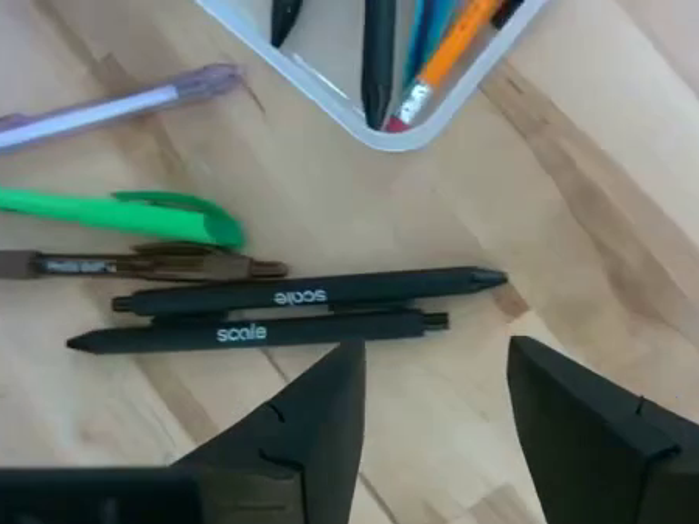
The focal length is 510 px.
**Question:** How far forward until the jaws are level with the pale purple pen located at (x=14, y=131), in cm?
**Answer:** About 10.8cm

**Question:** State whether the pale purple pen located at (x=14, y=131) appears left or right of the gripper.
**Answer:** Left

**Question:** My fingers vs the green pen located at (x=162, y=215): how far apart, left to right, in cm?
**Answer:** Left: 9.7cm

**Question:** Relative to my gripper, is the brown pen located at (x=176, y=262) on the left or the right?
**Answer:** Left

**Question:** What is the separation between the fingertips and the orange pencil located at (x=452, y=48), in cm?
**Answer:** About 11.1cm

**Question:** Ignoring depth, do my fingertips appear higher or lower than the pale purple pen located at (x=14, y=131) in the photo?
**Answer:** Lower

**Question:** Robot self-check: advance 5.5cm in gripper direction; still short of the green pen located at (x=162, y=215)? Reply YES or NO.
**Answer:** YES

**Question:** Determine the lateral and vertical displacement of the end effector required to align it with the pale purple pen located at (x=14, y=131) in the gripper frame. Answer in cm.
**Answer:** Left: 16.2cm / up: 4.1cm

